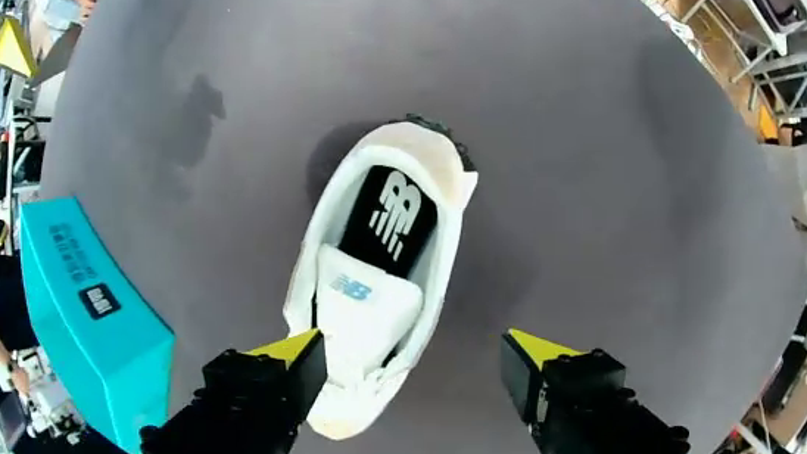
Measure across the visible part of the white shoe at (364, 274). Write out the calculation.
Real size ~ 9.1 cm
Opposite edges: (299, 255), (443, 299)
Apparent size = sqrt((443 - 299)**2 + (299 - 255)**2) = 151 px
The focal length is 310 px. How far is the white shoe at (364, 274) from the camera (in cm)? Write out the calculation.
Depth = focal length * real size / apparent size = 310 * 9.1 / 151 = 18.7 cm
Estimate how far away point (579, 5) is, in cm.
22.4
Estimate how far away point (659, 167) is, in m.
0.236
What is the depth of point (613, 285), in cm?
25.2
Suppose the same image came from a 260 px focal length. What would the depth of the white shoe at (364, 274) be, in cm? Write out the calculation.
Depth = focal length * real size / apparent size = 260 * 9.1 / 151 = 15.7 cm
